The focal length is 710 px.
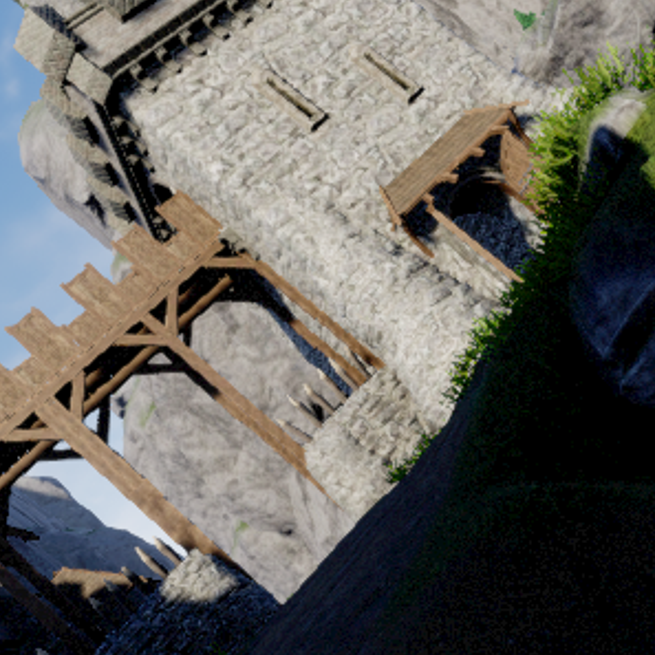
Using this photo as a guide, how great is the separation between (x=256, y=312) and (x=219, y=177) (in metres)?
8.81

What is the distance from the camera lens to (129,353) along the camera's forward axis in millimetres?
24898

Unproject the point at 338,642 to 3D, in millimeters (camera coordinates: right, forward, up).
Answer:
(129, 6979, -3200)

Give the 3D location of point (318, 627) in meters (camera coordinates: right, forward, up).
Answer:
(-0.09, 8.99, -3.90)

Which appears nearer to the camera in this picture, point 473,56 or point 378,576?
point 378,576

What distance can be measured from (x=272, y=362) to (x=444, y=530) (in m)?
45.9

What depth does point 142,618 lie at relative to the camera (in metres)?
19.8

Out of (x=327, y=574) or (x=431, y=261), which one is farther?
(x=431, y=261)

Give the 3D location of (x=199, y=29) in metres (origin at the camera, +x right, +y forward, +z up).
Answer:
(-3.90, 24.42, 9.48)

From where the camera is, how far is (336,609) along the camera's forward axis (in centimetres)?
885

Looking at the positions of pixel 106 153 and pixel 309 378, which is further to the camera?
pixel 309 378

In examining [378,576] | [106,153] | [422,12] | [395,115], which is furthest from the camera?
[106,153]

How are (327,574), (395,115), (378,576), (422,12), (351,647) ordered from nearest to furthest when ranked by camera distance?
(351,647), (378,576), (327,574), (395,115), (422,12)

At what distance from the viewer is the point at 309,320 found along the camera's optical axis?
25.9 meters

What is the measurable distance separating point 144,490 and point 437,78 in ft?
53.1

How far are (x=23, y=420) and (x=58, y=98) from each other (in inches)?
422

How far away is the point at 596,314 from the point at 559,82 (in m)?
28.2

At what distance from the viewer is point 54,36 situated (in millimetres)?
23021

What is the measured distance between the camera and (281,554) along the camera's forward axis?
2595 inches

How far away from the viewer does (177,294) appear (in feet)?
79.7

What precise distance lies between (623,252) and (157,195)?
23.6m

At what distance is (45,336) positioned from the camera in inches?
930

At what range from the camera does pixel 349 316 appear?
2154 cm
